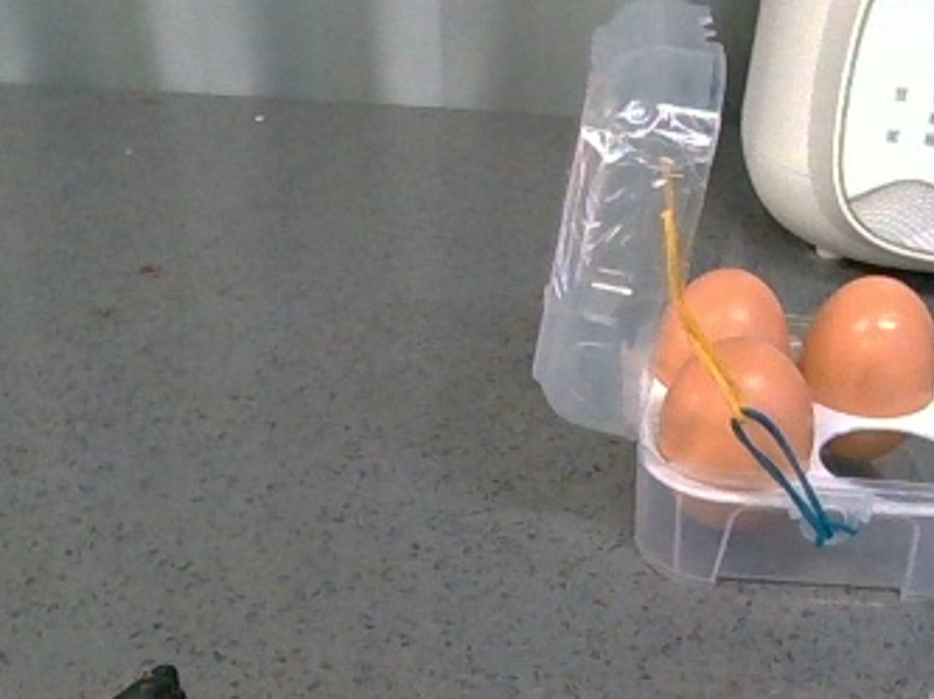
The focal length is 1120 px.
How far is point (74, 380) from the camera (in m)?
0.401
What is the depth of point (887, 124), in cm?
44.9
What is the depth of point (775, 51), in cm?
49.9
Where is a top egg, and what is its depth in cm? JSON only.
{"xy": [873, 343], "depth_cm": 33.3}
